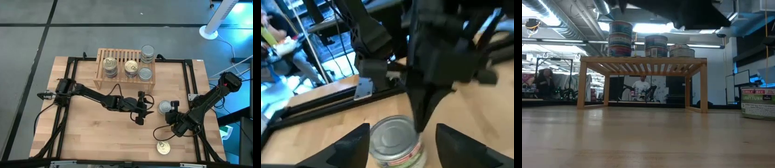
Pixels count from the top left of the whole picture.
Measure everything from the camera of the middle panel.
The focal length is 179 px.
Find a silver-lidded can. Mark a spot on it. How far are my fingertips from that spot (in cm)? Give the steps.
Where the fingertips would meet: at (403, 131), depth ~ 11.0 cm
Silver-lidded can: at (397, 147), depth ~ 25.2 cm
Forward = object depth - fingertip depth = 25.2 - 11.0 = 14.2 cm
Right of the fingertips ~ 0.4 cm
Down from the fingertips ~ 4.8 cm
Distance = sqrt(forward**2 + right**2 + down**2) = sqrt(14.2**2 + 0.4**2 + 4.8**2) = 15.0 cm
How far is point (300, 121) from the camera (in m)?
0.50
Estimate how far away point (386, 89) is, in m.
0.45
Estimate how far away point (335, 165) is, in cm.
5.7
